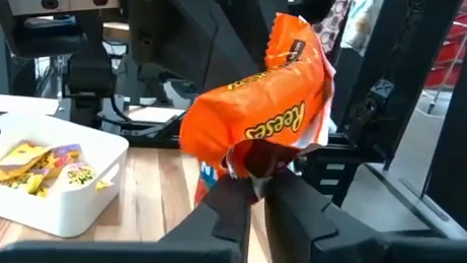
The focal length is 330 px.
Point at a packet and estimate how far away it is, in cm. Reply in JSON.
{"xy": [256, 122], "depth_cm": 8.8}
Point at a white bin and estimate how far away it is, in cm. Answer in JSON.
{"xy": [62, 213], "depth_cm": 38.4}
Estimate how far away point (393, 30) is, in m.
2.007
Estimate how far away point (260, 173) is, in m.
0.093
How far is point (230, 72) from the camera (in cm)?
12.7
